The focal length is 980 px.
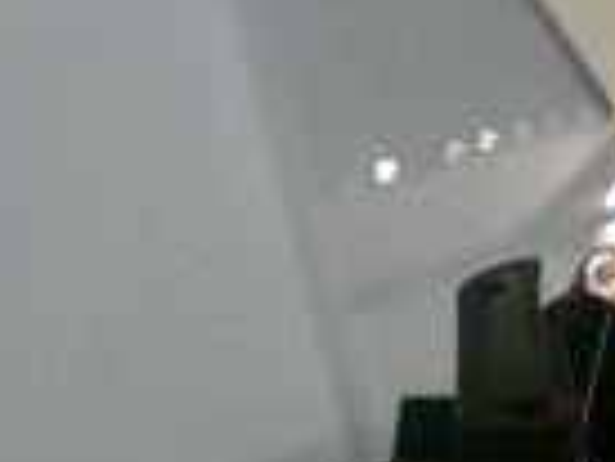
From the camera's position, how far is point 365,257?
20.1 centimetres

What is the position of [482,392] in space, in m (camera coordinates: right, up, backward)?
(0.015, -0.014, -0.083)

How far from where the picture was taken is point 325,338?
7.42 inches

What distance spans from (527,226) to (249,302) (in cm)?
6.0

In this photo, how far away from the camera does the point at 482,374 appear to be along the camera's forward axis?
3.36 inches

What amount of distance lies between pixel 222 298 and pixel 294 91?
63 mm

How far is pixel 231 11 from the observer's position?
259mm

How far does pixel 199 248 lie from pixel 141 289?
0.01 meters

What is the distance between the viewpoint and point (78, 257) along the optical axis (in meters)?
0.21

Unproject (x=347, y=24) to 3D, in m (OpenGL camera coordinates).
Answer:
(0.011, 0.052, -0.254)

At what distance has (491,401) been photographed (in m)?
0.08

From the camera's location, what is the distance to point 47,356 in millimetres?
191

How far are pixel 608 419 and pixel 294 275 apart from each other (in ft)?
0.37

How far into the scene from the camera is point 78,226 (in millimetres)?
213

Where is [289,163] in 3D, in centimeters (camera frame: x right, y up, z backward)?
(-0.3, 1.5, -22.1)

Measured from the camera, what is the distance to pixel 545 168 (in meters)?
0.21

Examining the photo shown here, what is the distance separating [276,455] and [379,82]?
4.02 inches

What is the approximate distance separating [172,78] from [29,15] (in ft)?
0.15
